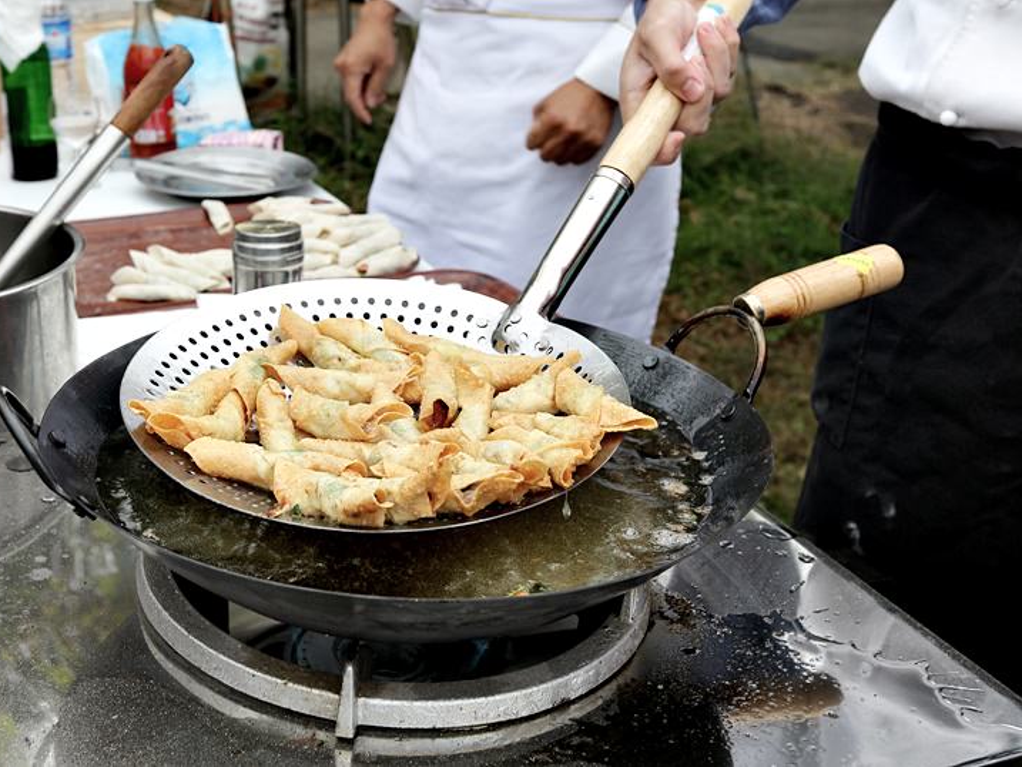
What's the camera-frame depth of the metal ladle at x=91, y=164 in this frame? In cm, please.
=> 135.0 cm or so.
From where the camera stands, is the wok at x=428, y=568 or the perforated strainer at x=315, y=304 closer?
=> The wok is in front.
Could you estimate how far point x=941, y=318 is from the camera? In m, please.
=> 1.534 m from the camera.
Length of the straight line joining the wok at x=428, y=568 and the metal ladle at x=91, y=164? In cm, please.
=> Roughly 44.7 cm.
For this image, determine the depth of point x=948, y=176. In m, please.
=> Somewhere near 1.512 m.
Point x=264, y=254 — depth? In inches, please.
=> It's about 61.7 in away.
